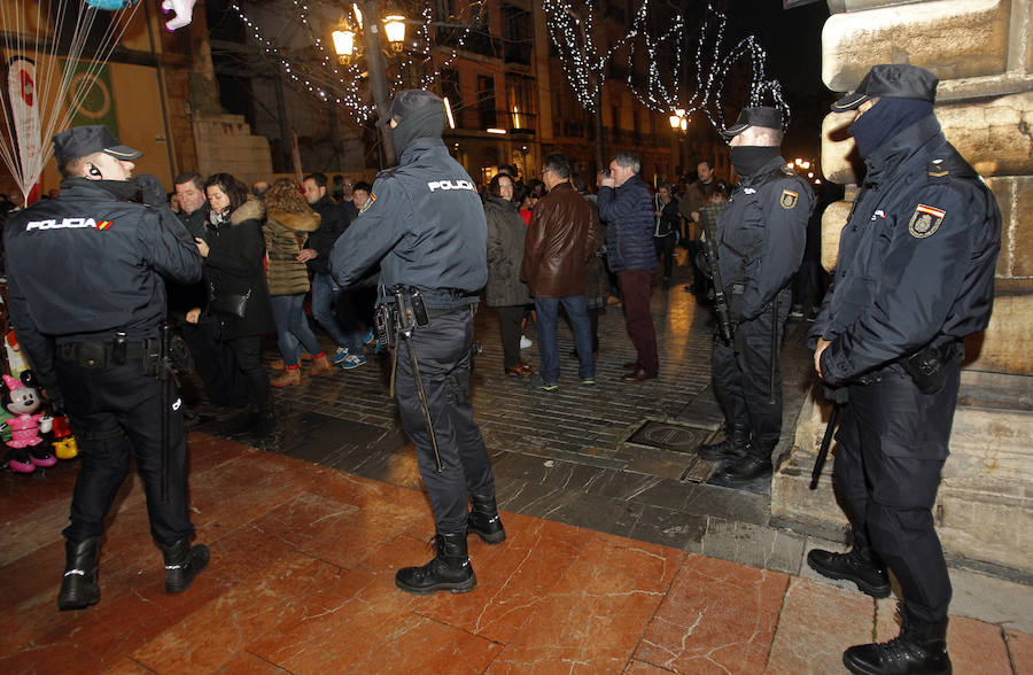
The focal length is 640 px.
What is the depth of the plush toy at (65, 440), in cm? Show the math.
Opposite edges: (56, 415), (68, 460)
Actual size ≈ 33.8 cm
Size in the image = √((68 − 56)² + (460 − 415)²) = 47 px
Depth = focal length × actual size ÷ size in the image = 640 × 33.8 ÷ 47 = 460.3 cm
